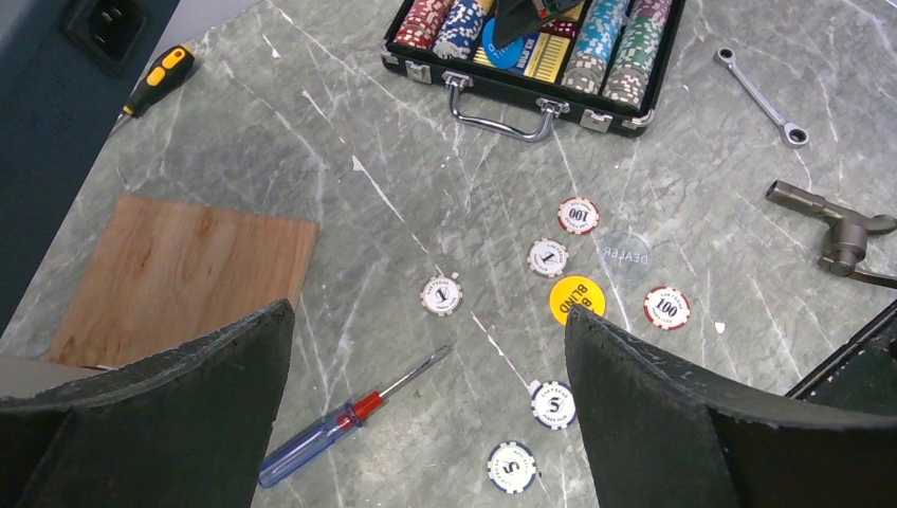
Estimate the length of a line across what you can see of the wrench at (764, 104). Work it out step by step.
Real size ≈ 14.0 cm
Edges: (717, 51), (802, 146)
Size in pixels = sqrt((802 - 717)^2 + (146 - 51)^2) = 127 px
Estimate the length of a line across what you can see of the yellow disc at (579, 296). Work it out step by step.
Real size ≈ 4.9 cm
Edges: (550, 304), (601, 291)
Size in pixels = sqrt((601 - 550)^2 + (304 - 291)^2) = 53 px
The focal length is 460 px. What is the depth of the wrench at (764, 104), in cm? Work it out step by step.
Distance = focal length * real size / size in pixels = 460 * 14.0 / 127 = 50.7 cm
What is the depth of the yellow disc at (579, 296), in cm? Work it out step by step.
Distance = focal length * real size / size in pixels = 460 * 4.9 / 53 = 42.5 cm
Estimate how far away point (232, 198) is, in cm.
48.7
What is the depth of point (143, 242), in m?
0.462
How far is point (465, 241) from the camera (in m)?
0.453
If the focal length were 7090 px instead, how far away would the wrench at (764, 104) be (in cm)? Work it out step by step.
Distance = focal length * real size / size in pixels = 7090 * 14.0 / 127 = 781.6 cm
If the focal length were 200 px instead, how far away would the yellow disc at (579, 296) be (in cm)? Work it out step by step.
Distance = focal length * real size / size in pixels = 200 * 4.9 / 53 = 18.5 cm
